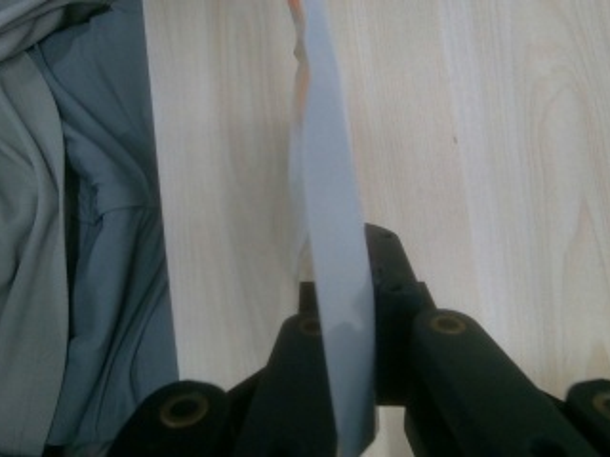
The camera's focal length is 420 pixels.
quick check: the point at (330,191) or the point at (147,307) closer to cam?
The point at (330,191).
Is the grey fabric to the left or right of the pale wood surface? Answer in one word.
Left
By how much does the camera's distance to the point at (81,164) exceed its distance to the table at (534,191)?
73 millimetres.
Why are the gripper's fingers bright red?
They aren't red; they are black.
For the log: distance between the point at (408,353) and the point at (349,120)?
208 millimetres.
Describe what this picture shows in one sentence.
A black gripper holds a thin, whitish item with some orange at its far end above a light wood-grain surface, with grey and blue-grey fabric off to one side.
How distant is the table at (534,191) from the point at (71,328)?
335 millimetres.
